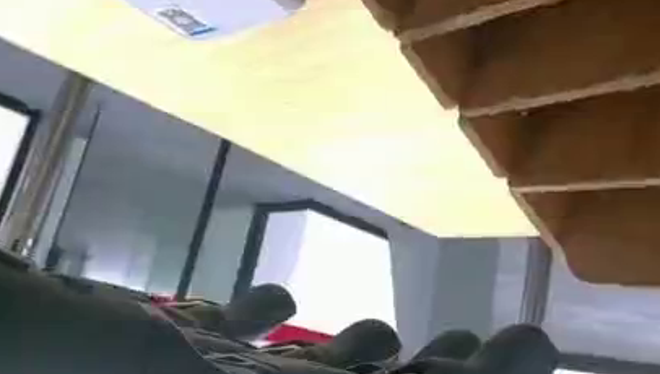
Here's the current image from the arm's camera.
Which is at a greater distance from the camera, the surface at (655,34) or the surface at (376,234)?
The surface at (376,234).

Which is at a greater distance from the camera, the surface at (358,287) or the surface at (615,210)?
The surface at (358,287).

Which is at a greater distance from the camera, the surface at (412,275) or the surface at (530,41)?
The surface at (412,275).

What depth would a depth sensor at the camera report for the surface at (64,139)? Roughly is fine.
5 feet.

